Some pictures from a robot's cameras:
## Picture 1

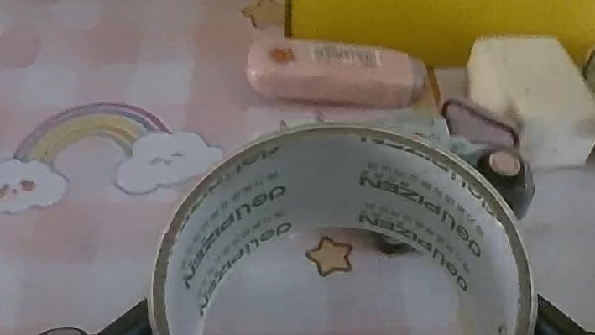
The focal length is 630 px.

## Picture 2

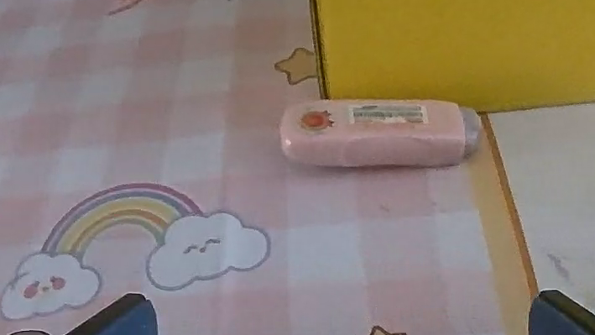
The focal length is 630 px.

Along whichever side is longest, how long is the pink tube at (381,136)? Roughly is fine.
Taking its longest dimension, the pink tube at (381,136) measures about 0.07m.
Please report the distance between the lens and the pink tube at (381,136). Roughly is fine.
Looking through the camera, the pink tube at (381,136) is about 0.23m away.
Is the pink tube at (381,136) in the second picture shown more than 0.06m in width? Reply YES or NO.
NO.
